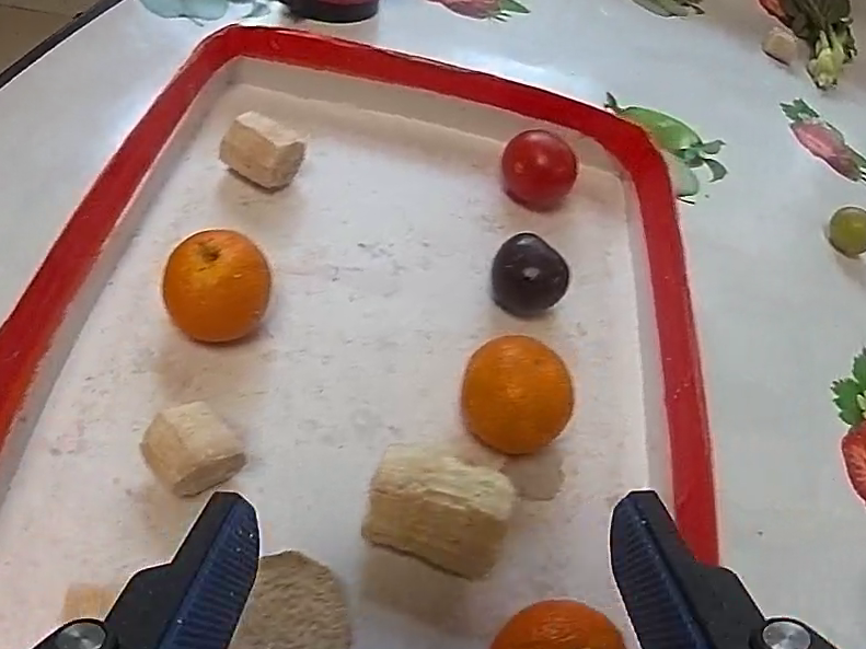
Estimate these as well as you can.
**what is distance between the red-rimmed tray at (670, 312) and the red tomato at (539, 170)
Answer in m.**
About 0.077 m.

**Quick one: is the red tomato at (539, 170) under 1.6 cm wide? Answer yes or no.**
No.

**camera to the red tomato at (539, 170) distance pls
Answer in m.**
About 0.260 m.

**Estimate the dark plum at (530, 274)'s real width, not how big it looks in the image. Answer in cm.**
About 2.8 cm.

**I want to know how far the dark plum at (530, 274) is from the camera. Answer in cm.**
About 22.6 cm.

